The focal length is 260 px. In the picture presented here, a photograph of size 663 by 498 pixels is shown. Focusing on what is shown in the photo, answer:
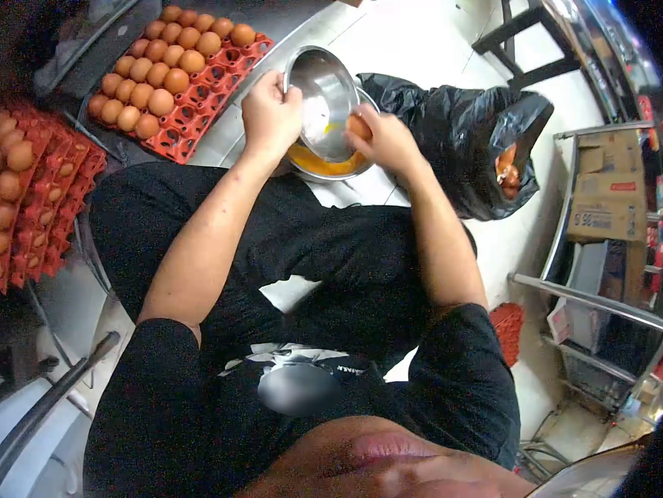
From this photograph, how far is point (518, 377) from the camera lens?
30.78 inches

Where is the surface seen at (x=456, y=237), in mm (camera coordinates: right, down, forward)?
(210, -20, 391)

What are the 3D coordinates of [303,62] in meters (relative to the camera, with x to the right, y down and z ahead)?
(-0.041, -0.337, 0.371)

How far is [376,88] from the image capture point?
56.6cm

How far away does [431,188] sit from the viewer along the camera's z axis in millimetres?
398

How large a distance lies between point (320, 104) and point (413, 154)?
21.1 centimetres

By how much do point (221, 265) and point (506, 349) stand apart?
1.009 meters

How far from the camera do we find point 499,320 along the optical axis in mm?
749

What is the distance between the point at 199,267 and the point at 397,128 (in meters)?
0.374

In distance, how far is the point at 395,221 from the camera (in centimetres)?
49.0

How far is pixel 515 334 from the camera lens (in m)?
0.763

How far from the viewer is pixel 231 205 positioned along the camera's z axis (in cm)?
28.8

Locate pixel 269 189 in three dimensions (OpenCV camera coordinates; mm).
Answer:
(-123, -119, 494)

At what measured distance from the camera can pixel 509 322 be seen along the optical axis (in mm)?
748

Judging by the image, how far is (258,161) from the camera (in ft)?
0.944
